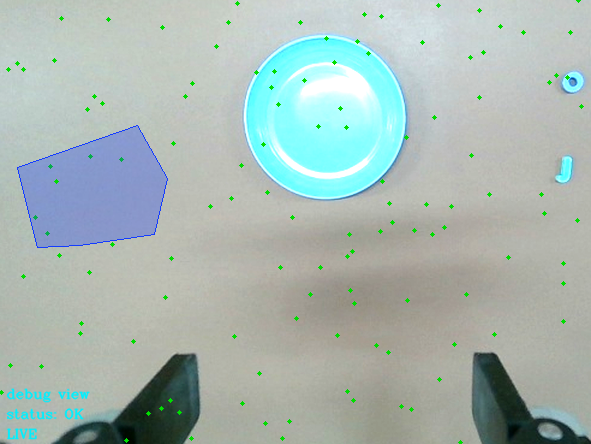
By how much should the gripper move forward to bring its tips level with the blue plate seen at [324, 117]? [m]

0.431

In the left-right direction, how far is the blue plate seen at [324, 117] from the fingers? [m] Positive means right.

-0.042

